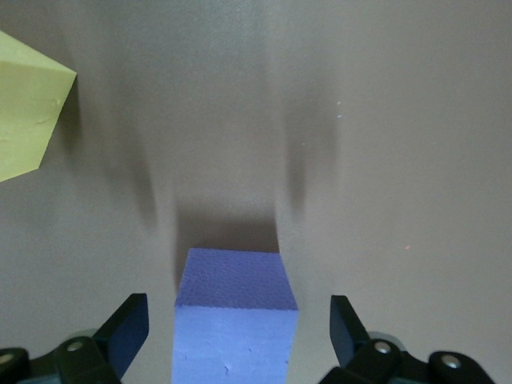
(1) Sliding the yellow block located at (36, 84) straight sideways out of the frame, which way is the longer trip, left or right?
A. right B. left
Solution: A
(2) Were the yellow block located at (36, 84) dragged directly away from the gripper, would it drift right or left in this view?
A. right B. left
Solution: B
(3) After applying np.flipud to the image, which would appear higher, the purple block located at (237, 311) or the yellow block located at (36, 84)?
A. the yellow block B. the purple block
Solution: B
(4) If you rotated this photo by 180 degrees, would the yellow block located at (36, 84) be the lower of the two, compared with the purple block located at (237, 311)?
A. no B. yes
Solution: B
